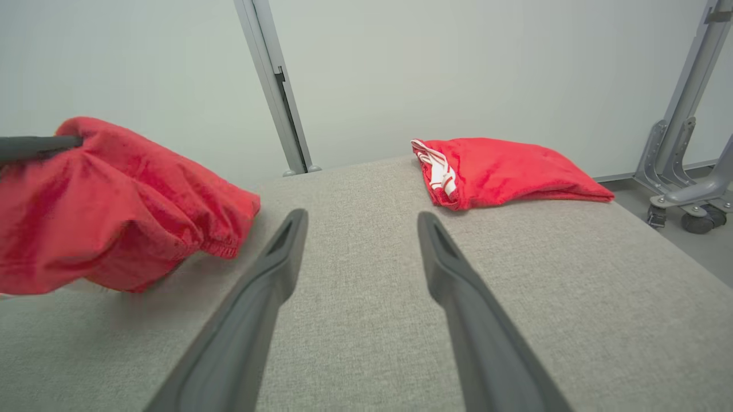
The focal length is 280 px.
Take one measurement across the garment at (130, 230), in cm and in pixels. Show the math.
Real size ≈ 14.1 cm
Endpoints: (130, 130), (130, 292)
Apparent size = 292 - 130 = 162 px
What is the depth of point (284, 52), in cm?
60.8
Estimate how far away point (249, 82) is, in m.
0.634
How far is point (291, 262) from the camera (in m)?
0.083
